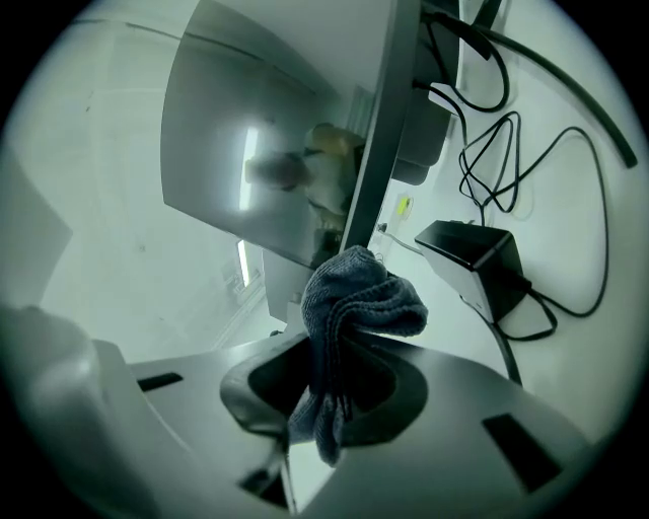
[request] Pixel (403,248) — depth?
[reply] 1.3 feet
[request] What's the depth of pixel (231,336) in this frame?
[reply] 10.2 feet
[request] What is the Euclidean distance between pixel (190,326) and pixel (403,248)?
[reply] 13.3 feet
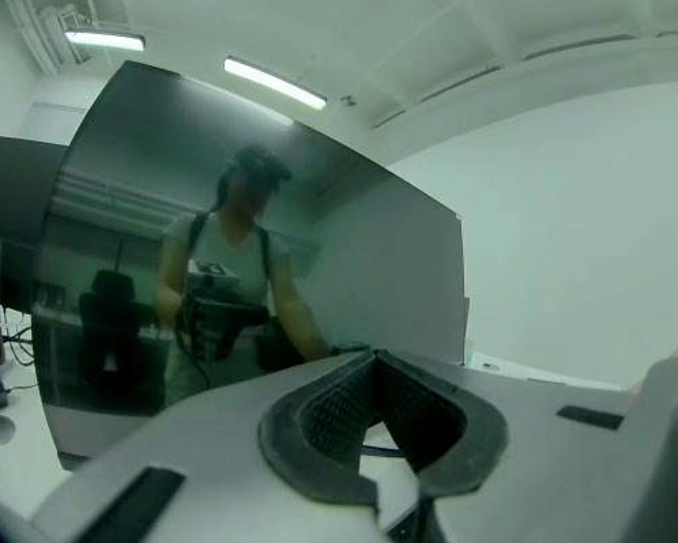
[request] Pixel (449,294) — depth?
[reply] 1.2 feet
[request] What's the depth of pixel (301,110) in this frame?
[reply] 8.3 feet
[request] What is the Euclidean distance between pixel (449,294) and pixel (335,313)?
[reply] 0.9 feet
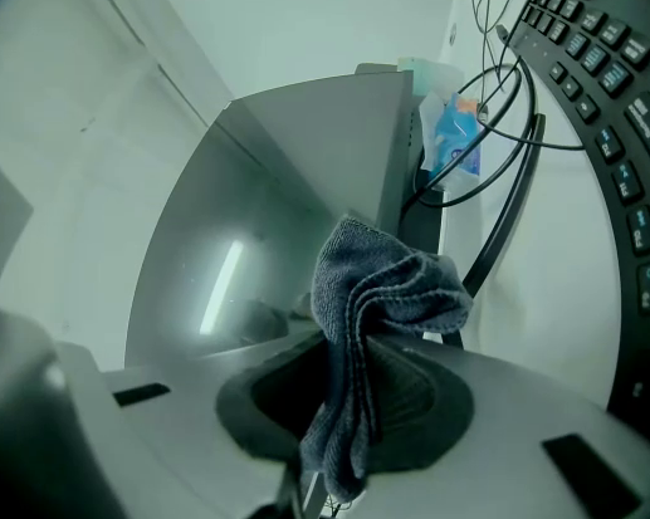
[request] Pixel (319,86) — depth?
[reply] 0.7 feet
[request] What's the depth of pixel (377,117) in this frame?
[reply] 0.6 feet
[request] What is the Euclidean distance between pixel (330,74) and pixel (372,94)?
[reply] 4.9 feet
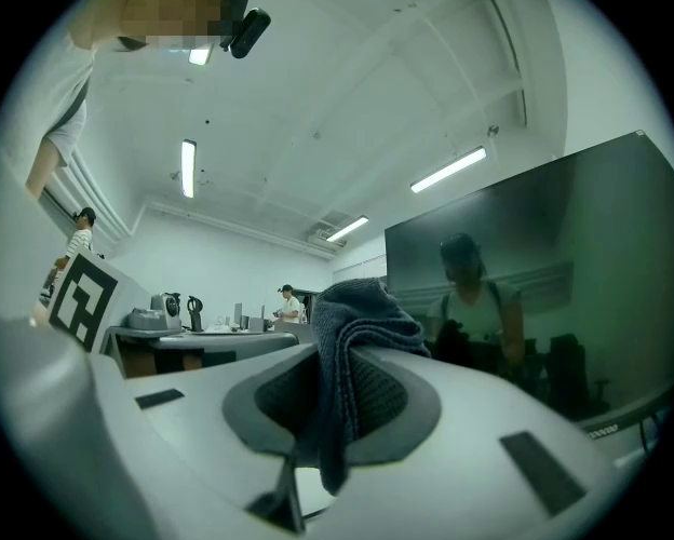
[request] Pixel (435,261) — depth?
[reply] 0.8 feet
[request] What's the depth of pixel (388,127) in this frame?
[reply] 6.3 feet
[request] What is the Euclidean distance between pixel (347,255) and pixel (388,205)?
[reply] 5.4 feet
